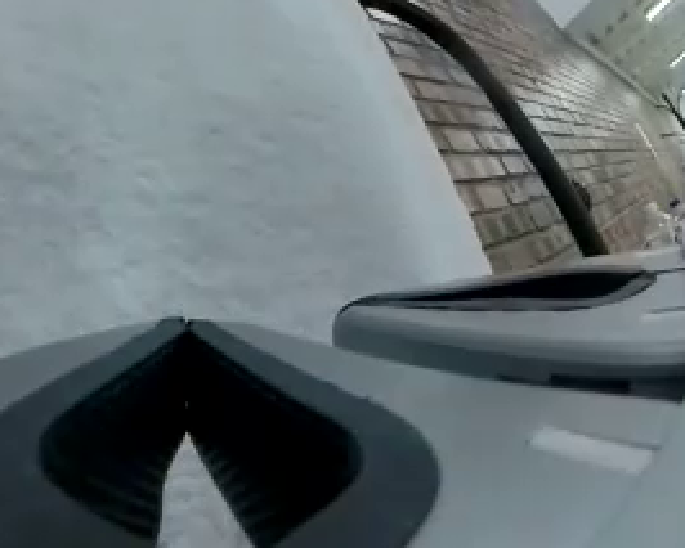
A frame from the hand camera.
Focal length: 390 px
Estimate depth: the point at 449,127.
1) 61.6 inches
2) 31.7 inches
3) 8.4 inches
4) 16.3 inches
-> 2) 31.7 inches
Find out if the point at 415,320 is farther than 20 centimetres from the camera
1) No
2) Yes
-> 1) No
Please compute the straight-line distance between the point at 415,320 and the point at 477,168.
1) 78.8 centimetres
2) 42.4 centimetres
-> 1) 78.8 centimetres
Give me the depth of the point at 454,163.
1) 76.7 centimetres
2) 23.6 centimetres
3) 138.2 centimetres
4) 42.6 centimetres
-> 1) 76.7 centimetres
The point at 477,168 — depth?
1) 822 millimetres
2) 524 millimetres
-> 1) 822 millimetres
